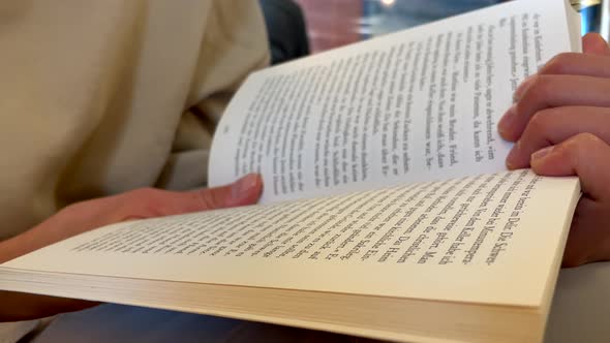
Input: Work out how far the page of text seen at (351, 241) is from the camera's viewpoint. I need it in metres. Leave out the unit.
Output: 0.271
